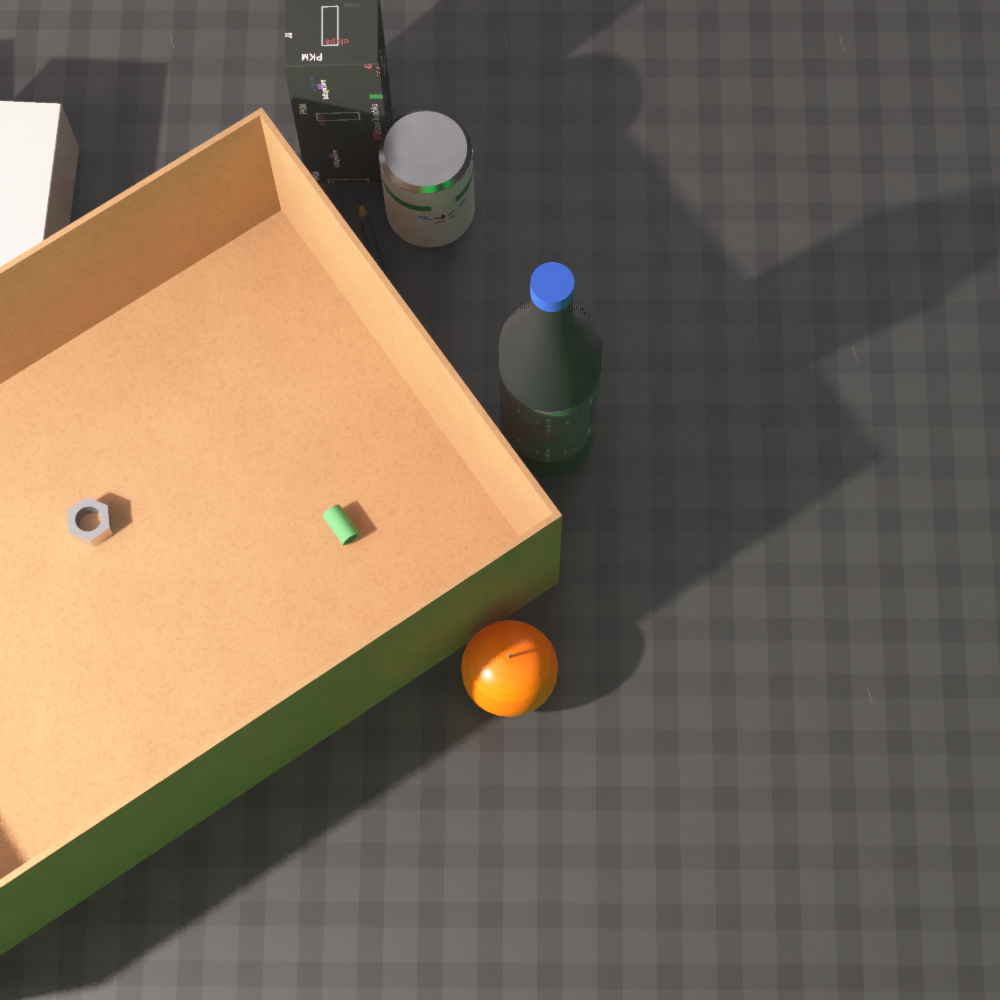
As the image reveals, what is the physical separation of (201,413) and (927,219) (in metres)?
0.62

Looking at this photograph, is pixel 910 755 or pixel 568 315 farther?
pixel 910 755

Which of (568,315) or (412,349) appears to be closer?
(568,315)

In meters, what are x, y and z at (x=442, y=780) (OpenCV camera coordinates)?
(-0.044, 0.215, 1.799)

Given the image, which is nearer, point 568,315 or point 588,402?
point 568,315

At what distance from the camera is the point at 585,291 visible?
1928mm

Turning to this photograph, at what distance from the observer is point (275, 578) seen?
6.066 feet

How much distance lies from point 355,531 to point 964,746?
501mm

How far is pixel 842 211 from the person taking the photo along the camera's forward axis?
1.95 meters

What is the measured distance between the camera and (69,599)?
6.053ft

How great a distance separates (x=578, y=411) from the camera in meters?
1.75

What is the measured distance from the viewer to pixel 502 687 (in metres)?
1.76

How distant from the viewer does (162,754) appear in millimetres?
1805

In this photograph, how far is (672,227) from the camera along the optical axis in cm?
194.5

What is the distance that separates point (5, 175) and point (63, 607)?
1.149 ft

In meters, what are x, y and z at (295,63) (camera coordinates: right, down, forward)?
(-0.155, -0.330, 1.772)

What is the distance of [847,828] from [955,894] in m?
0.09

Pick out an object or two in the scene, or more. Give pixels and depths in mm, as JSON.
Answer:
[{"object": "box", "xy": [338, 86], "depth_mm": 1803}, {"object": "nut", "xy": [80, 513], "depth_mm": 1857}]
